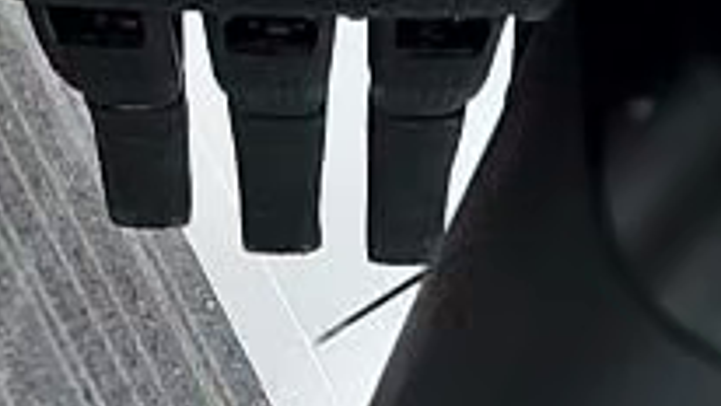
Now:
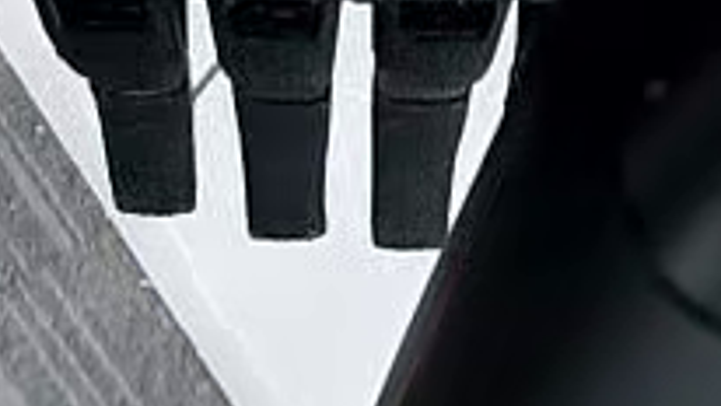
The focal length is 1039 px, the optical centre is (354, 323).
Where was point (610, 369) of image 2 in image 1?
on the gripper
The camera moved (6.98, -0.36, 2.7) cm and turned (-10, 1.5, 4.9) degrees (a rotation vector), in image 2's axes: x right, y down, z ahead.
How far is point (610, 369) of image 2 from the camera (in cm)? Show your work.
Same point in image 1: it moves with the camera, so can't triangulate
Estimated depth ≈ 4.8 cm
